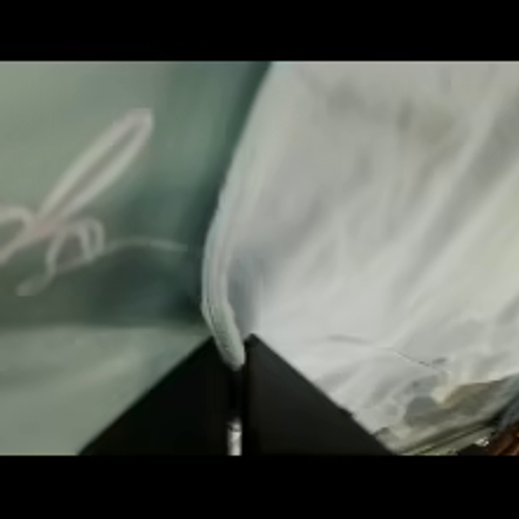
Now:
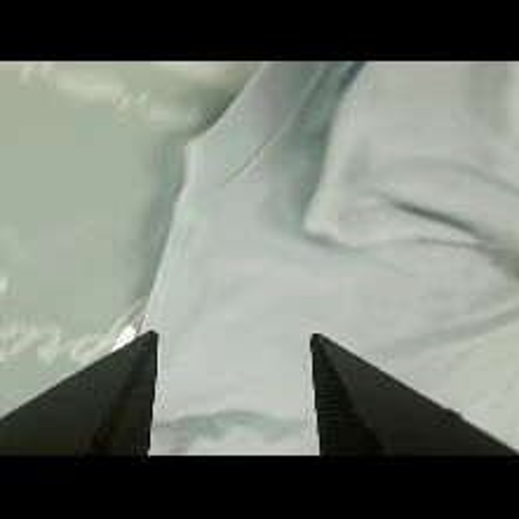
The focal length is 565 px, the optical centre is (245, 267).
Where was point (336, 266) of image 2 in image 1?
[471, 98]
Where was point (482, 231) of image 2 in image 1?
out of view
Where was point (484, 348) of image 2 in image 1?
out of view
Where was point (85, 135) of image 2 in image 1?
out of view
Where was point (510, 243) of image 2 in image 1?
out of view
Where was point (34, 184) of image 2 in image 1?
out of view
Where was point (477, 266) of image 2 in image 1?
out of view
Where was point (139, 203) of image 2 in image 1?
out of view
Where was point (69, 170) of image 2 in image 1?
out of view
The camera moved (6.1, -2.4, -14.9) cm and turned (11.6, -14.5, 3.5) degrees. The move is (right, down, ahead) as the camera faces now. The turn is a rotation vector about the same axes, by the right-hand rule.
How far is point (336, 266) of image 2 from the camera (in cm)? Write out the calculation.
Same point in image 1: (471, 98)
Lens distortion: small
With the camera's turn undone = (471, 98) rotated by (-11.6, 14.5, -3.5) degrees = (636, 183)
Disparity in x = 636 - 336 = 300 px
Pixels from centre = 636 - 245 = 391 px
Depth = (focal length * move right - pixels from centre * move ahead) / disparity = (565 * 6.1 - 391 * (-14.9)) / 300 = (3446.5 - (-5825.9)) / 300 = 9272.4 / 300 = 30.9 cm
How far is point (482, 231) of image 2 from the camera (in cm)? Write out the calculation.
Same point in image 1: out of view, so can't triangulate
Estimated depth: about 34.3 cm
